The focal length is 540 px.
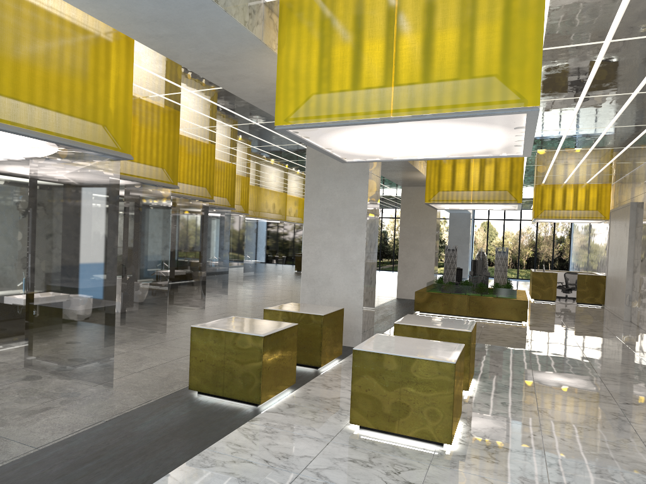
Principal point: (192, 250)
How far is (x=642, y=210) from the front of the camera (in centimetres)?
1953

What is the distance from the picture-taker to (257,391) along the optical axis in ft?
26.9

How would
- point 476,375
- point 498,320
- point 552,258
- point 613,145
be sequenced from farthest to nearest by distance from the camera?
point 552,258 > point 498,320 > point 613,145 > point 476,375

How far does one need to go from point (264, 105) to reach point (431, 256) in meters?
17.4

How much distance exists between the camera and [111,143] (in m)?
8.59

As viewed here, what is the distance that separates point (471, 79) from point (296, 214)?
35.4m

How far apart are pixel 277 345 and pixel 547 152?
15.0 metres

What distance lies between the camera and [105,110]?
27.7 ft

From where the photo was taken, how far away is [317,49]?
23.2ft

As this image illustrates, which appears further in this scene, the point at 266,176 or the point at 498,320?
the point at 266,176

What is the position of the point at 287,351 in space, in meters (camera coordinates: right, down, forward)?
(1.59, 1.70, 9.05)

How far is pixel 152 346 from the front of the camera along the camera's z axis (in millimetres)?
12508

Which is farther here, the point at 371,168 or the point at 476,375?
the point at 371,168

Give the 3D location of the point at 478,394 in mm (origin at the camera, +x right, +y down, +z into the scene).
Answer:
(5090, 2567, 9589)

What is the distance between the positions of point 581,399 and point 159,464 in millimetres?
8019

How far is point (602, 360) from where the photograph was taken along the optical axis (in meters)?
13.0

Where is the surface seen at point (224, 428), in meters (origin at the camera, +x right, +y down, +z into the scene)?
(0.43, 2.44, 7.38)

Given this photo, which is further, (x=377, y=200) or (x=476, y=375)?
(x=377, y=200)

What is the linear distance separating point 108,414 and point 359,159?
6.27 metres

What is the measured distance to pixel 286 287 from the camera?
29565mm

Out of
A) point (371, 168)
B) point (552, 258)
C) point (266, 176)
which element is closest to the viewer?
point (371, 168)

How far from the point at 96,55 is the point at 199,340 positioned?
4731 mm

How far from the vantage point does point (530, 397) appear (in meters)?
9.48
